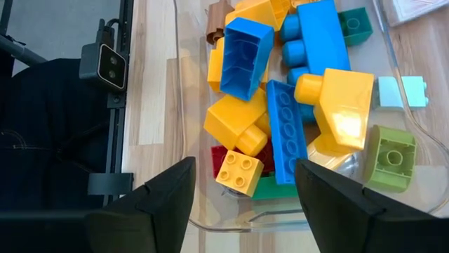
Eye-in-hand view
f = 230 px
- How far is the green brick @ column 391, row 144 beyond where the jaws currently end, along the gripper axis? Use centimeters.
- It's 10 cm.
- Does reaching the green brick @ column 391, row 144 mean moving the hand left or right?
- Right, I think.
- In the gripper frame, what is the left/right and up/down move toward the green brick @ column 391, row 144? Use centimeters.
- The gripper should go 15 cm right and 3 cm down.
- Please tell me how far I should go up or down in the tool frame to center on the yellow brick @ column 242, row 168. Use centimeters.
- Shift 5 cm down.
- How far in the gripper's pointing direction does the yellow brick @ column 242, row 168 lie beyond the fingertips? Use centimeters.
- 8 cm along the approach axis.
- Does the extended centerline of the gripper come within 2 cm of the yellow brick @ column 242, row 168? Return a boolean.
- false
